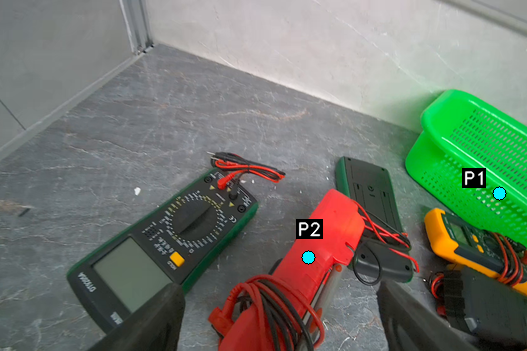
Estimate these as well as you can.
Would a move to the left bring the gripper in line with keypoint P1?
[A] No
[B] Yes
[A]
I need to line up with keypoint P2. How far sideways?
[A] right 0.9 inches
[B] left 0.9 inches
[A]
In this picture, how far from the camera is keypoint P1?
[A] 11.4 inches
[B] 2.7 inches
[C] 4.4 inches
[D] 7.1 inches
[A]
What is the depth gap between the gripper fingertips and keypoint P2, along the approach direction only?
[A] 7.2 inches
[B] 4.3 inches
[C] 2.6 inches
[C]
